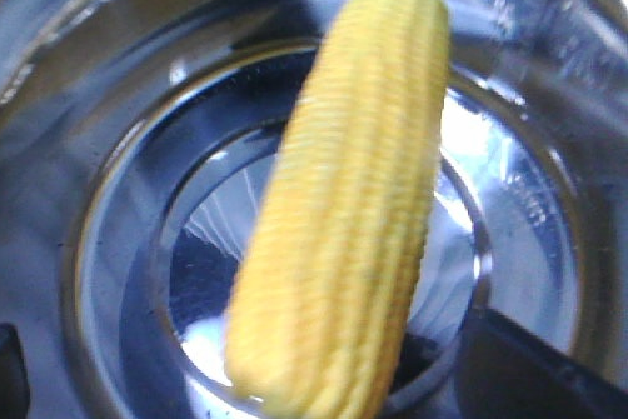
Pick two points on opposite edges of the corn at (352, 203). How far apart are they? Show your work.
True span ~ 4.5 cm
Endpoints: (269, 183), (425, 221)
Span in pixels = sqrt((425 - 269)**2 + (221 - 183)**2) = 161 px
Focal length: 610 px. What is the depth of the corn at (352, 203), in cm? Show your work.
Depth = focal length * true span / span in pixels = 610 * 4.5 / 161 = 17.0 cm
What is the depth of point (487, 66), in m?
0.23
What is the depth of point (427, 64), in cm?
18.5
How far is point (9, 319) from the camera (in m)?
0.20
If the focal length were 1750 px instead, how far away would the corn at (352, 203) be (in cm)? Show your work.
Depth = focal length * true span / span in pixels = 1750 * 4.5 / 161 = 48.9 cm
